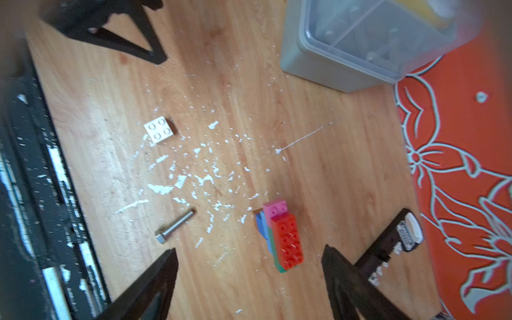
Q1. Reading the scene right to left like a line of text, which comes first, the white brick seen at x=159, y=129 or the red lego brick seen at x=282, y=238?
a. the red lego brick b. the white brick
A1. a

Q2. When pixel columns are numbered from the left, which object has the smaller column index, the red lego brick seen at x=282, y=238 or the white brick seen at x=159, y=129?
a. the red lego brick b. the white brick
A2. b

